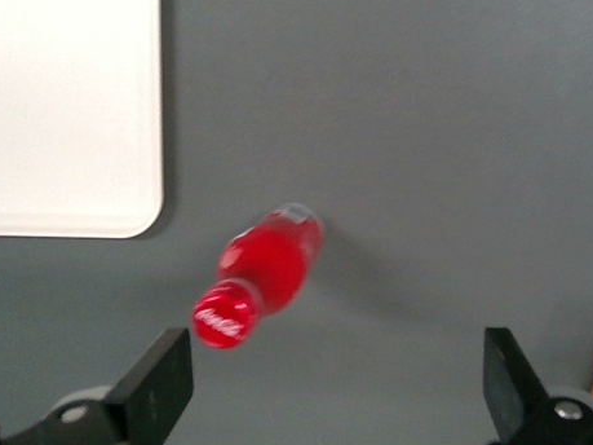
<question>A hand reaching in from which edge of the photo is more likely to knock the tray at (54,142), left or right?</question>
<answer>Left</answer>
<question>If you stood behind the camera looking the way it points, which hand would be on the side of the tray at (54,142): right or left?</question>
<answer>Left</answer>
